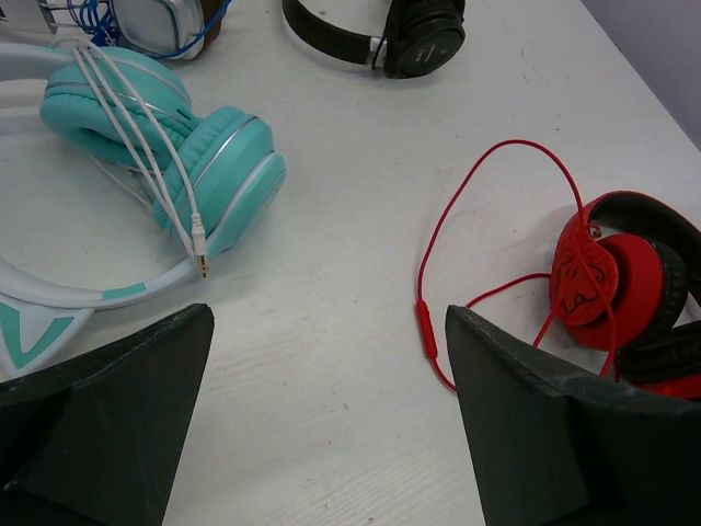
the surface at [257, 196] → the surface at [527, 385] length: 19.3 cm.
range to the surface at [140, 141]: 22.4 cm.
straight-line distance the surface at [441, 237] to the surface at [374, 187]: 6.8 cm.
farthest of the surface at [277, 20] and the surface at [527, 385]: The surface at [277, 20].
